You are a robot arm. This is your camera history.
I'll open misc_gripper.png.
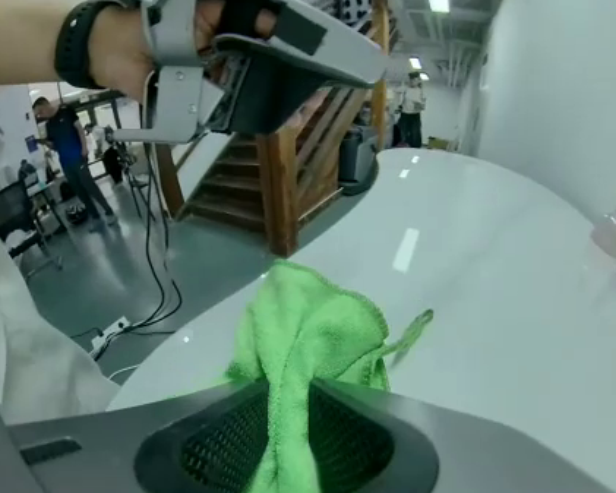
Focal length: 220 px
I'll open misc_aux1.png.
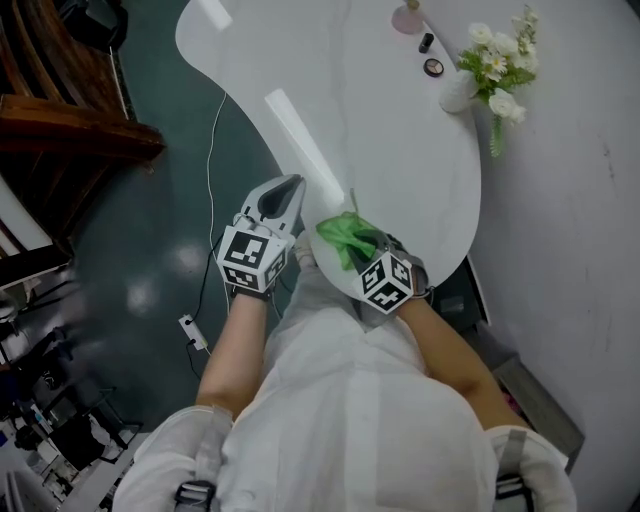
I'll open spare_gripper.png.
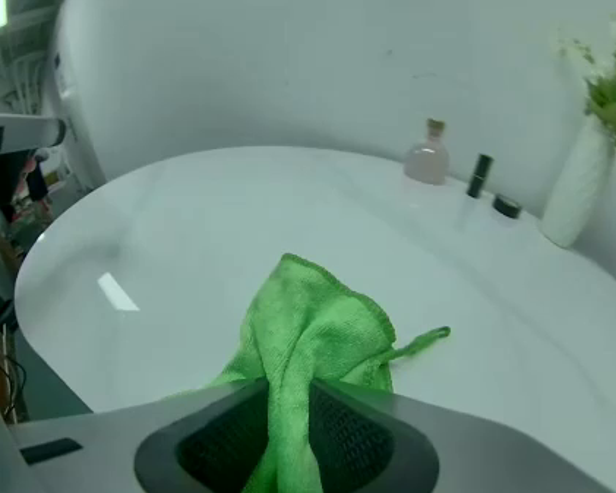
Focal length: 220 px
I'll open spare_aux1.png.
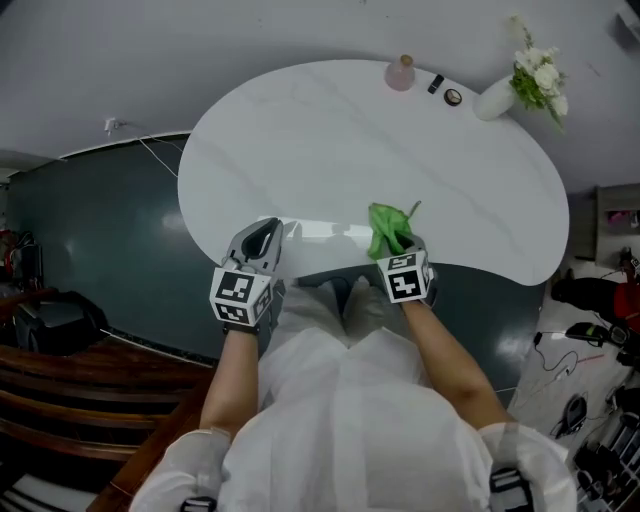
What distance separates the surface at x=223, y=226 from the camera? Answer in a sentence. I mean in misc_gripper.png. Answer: The surface at x=223, y=226 sits about 194 cm away.
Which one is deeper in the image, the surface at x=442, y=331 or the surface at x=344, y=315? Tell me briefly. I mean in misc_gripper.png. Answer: Probably the surface at x=442, y=331.
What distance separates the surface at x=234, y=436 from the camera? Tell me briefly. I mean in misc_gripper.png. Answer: Close to 7 cm.
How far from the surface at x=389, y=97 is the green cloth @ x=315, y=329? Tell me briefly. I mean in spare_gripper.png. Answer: Estimated: 49 cm.
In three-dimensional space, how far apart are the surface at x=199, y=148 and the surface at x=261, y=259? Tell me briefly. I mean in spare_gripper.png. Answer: Straight line: 80 cm.
